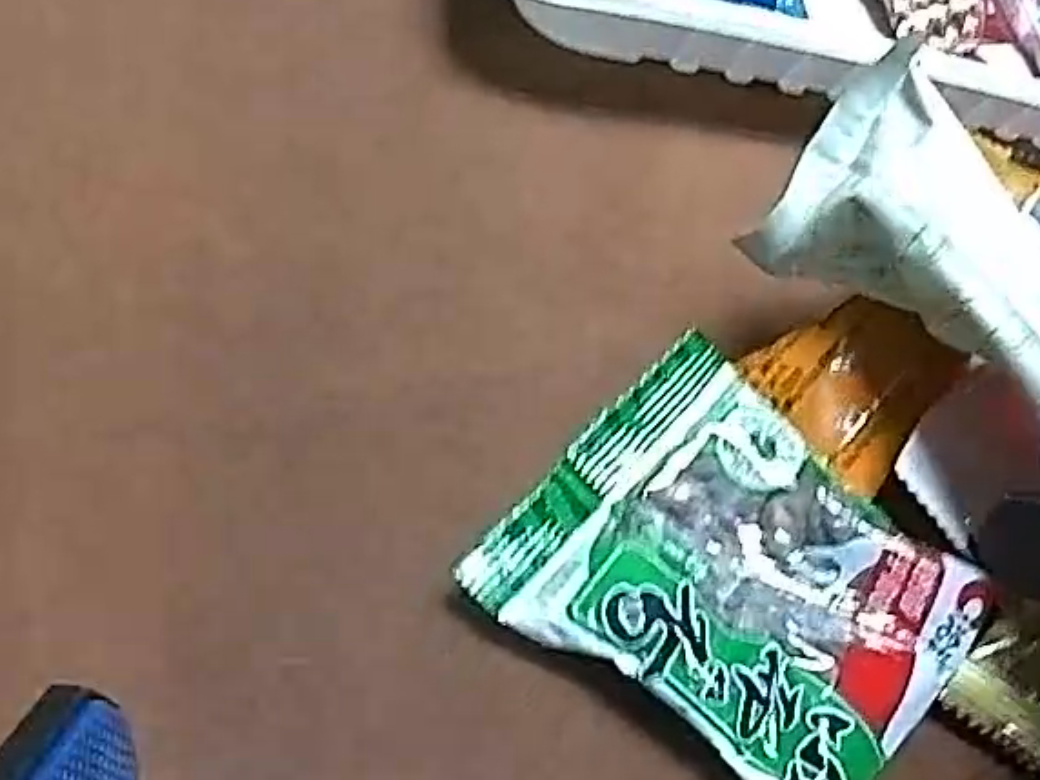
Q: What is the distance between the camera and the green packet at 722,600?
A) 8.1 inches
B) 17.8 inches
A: A
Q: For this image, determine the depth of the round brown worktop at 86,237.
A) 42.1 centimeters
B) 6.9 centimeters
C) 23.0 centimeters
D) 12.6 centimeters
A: C
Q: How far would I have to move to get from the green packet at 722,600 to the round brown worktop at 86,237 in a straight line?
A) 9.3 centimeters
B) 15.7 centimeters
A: B
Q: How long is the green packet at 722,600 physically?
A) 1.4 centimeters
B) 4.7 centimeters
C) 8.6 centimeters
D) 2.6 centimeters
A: C
